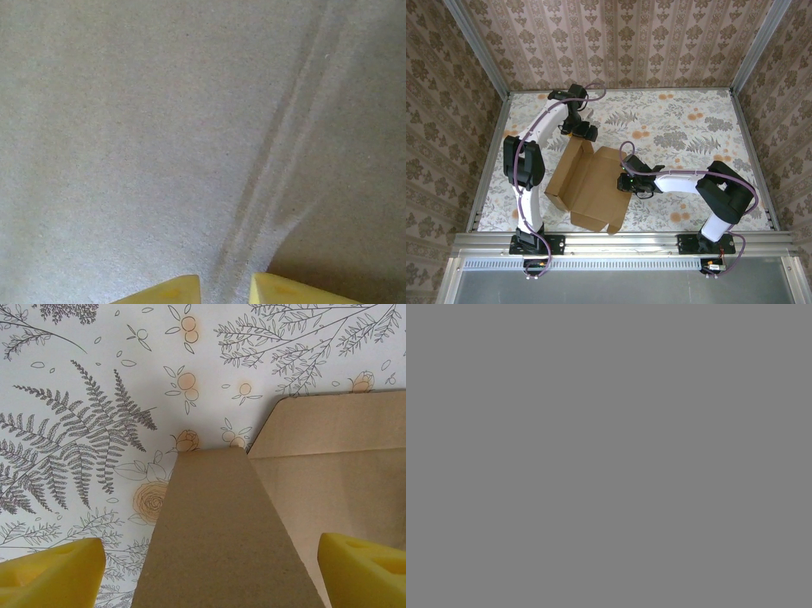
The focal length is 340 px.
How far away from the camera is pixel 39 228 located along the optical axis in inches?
5.42

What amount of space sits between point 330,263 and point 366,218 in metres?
0.01

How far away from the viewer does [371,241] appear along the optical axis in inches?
3.00

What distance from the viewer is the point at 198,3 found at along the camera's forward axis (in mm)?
92

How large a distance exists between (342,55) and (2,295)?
0.571 ft

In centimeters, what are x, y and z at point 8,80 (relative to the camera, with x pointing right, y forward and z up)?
(-7.6, 13.6, 2.8)

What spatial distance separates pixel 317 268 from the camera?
0.08 metres

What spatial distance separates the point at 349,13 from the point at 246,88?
0.096 feet

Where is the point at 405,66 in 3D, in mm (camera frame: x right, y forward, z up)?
(43, 69, 18)

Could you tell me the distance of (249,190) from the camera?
90 mm

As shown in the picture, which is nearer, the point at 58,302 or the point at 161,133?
the point at 161,133

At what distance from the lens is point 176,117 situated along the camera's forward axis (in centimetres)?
9.9

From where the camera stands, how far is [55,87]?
4.85 inches

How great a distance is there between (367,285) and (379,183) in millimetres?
25

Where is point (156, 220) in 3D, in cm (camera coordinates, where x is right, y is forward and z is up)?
(-1.4, 10.7, -2.2)

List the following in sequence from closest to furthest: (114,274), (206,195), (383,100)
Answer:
1. (383,100)
2. (206,195)
3. (114,274)

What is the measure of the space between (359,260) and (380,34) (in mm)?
52

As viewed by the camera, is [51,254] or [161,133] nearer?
[161,133]

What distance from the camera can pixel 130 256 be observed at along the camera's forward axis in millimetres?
115

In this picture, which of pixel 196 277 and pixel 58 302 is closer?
pixel 196 277

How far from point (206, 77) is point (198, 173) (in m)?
0.03

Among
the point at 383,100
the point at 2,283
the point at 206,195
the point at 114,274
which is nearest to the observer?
the point at 383,100

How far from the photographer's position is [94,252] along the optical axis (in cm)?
12.3
